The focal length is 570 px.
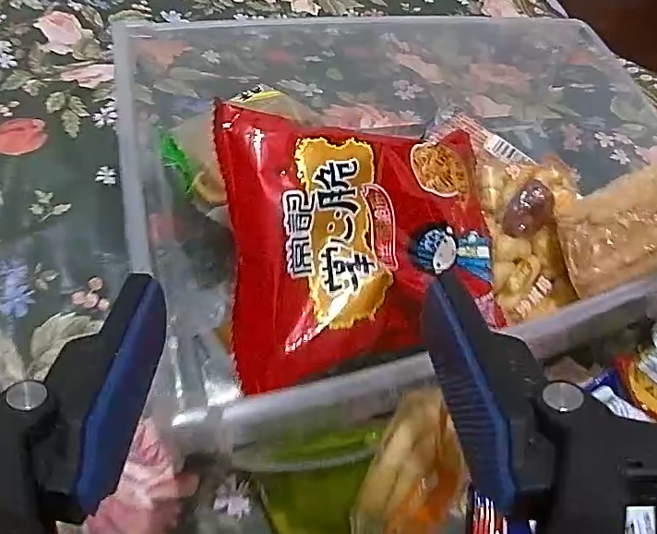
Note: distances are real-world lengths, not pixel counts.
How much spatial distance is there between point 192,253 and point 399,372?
0.116 m

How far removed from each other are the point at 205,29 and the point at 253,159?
82 mm

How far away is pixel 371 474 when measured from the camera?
13.4 centimetres

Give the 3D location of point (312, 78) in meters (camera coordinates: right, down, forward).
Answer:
(-0.007, -0.086, 0.250)

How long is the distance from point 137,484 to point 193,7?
1.171ft

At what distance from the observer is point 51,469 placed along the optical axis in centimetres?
6.9

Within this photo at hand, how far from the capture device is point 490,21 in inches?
10.22

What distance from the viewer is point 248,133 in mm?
169

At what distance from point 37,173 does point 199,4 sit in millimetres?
242

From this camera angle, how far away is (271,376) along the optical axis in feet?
0.529

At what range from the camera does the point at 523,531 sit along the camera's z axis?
0.179 meters

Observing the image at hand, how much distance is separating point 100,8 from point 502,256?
0.342 m

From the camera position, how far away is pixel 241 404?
5.70 inches

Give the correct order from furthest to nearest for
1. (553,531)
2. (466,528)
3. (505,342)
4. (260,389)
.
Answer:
(466,528), (260,389), (505,342), (553,531)

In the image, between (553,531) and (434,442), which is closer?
(553,531)

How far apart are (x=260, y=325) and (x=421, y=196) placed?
7.3cm

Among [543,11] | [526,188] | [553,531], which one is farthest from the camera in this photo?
[543,11]

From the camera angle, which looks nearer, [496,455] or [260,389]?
[496,455]

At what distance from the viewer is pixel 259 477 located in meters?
0.184

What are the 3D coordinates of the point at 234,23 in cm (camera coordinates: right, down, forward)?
(-3.9, -10.0, 21.7)

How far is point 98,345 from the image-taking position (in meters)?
0.093

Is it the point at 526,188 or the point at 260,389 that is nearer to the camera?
the point at 260,389

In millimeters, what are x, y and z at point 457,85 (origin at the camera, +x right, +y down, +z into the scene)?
(70, -94, 286)
